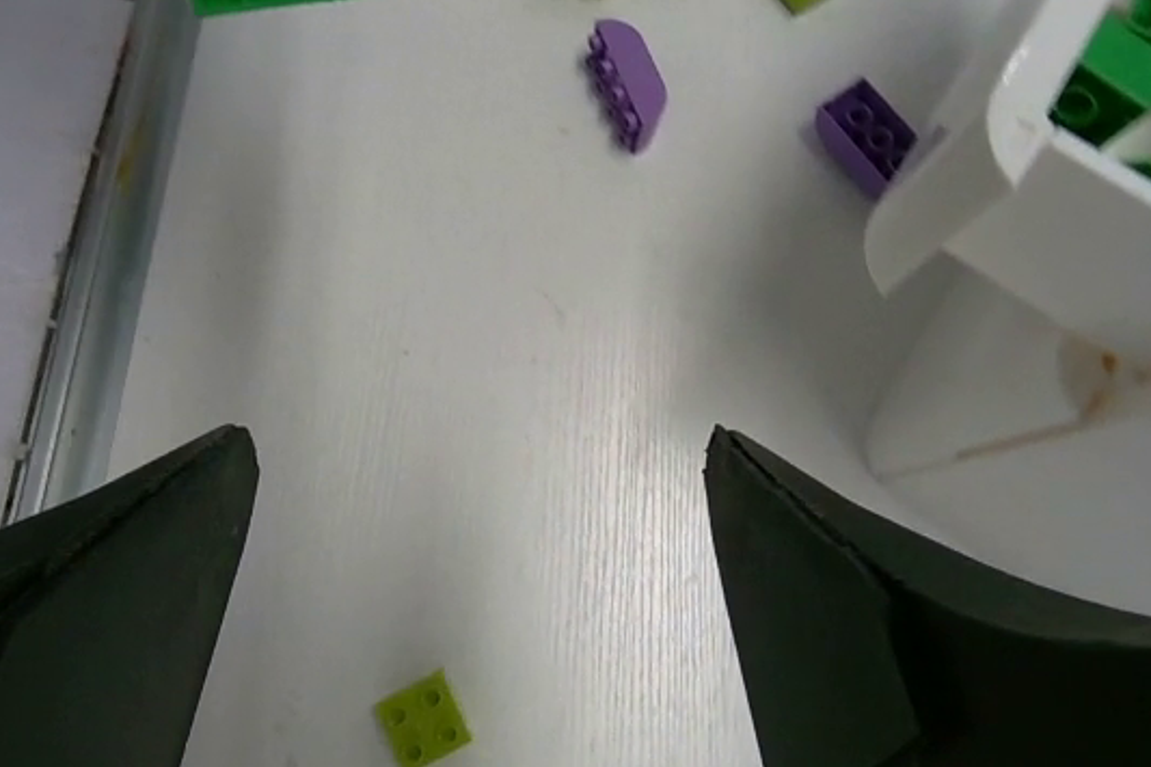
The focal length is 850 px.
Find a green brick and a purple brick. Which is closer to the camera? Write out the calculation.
Green brick: pixel (424, 727), depth ≈ 35.3 cm
Purple brick: pixel (862, 128), depth ≈ 42.8 cm
Compare the depths: 35.3 < 42.8
Answer: green brick
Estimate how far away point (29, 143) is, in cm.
43.4
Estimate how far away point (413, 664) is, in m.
0.377
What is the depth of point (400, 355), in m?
0.414
